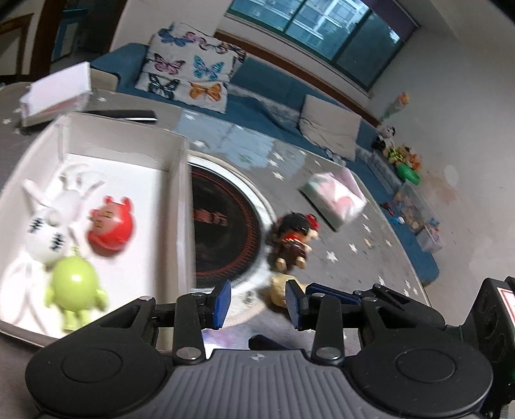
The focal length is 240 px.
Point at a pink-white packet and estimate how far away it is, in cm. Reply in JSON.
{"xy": [334, 196], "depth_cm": 47.2}
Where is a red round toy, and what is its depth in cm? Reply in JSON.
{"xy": [111, 227], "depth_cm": 19.9}
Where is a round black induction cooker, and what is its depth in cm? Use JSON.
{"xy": [225, 228], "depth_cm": 34.9}
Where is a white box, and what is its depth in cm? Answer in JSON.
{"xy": [178, 180], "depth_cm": 26.1}
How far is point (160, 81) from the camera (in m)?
1.18
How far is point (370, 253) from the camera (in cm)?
50.7
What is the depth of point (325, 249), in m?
0.43
